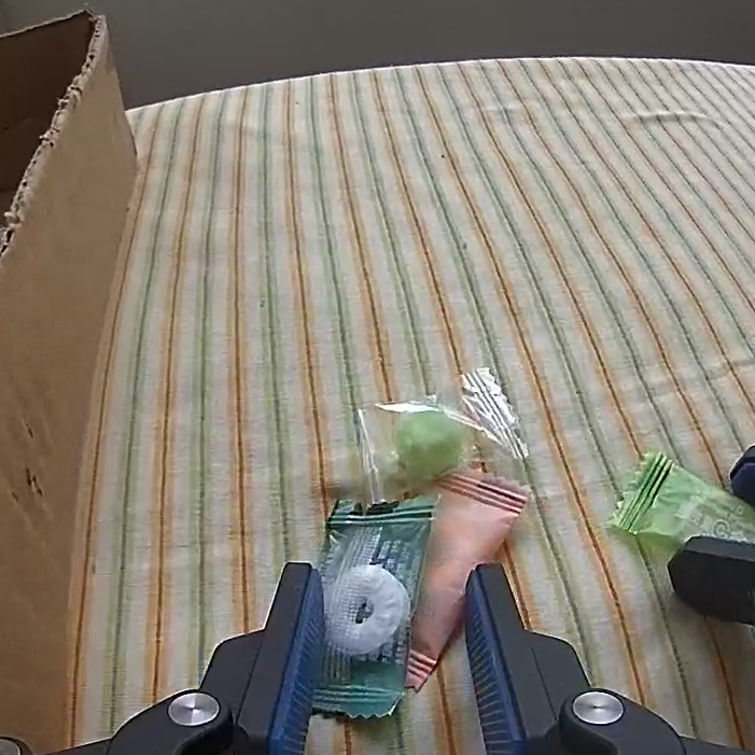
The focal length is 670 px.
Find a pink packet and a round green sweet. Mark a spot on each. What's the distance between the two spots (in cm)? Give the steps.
Pink packet: pixel (478, 506), depth ≈ 13.8 cm
Round green sweet: pixel (431, 438), depth ≈ 14.4 cm
Difference in the image plane ≈ 1.7 cm
Depth difference = 14.4 − 13.8 = 0.6 cm
Distance = √(difference in the image plane² + depth difference²) = √(1.7² + 0.6²) = 1.8 cm
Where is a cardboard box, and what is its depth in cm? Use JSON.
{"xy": [17, 127], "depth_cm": 20.8}
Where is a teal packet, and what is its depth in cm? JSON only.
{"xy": [371, 560], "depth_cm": 12.9}
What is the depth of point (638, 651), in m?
0.118
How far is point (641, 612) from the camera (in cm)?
12.3
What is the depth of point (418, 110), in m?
0.240
